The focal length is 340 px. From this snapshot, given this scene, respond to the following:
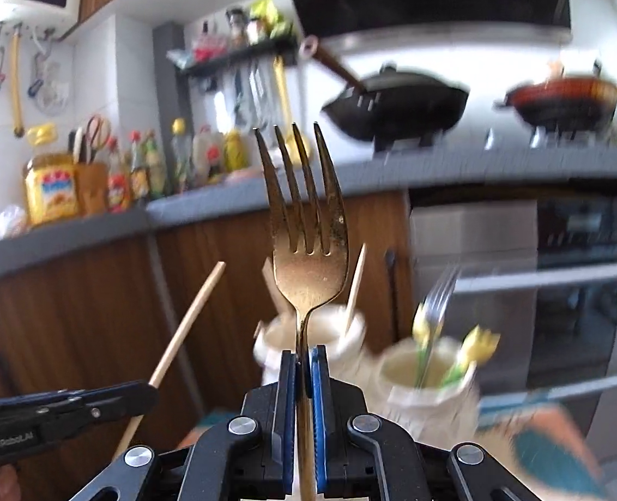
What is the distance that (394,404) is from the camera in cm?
20.9

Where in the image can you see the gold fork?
(304, 244)

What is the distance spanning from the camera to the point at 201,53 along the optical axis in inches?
37.37

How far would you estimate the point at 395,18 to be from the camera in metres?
0.815

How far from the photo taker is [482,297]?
46.8cm

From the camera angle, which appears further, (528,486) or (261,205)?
(261,205)

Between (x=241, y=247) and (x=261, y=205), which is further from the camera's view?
(x=241, y=247)

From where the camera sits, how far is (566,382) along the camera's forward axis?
45.2 centimetres

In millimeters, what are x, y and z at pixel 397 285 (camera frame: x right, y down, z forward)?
(136, 53, 499)

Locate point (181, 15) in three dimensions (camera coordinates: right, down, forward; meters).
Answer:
(-0.478, -0.914, 0.990)

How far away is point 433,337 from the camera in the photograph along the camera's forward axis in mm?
254

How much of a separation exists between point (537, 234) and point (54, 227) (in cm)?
70.4

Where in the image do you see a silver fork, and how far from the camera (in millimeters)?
(438,299), 257 millimeters

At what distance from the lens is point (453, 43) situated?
0.856 m

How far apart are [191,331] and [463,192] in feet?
1.844

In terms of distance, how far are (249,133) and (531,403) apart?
1.046 meters

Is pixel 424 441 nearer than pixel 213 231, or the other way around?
pixel 424 441

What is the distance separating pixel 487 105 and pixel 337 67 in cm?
65.5

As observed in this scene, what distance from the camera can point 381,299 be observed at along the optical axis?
51.4 cm
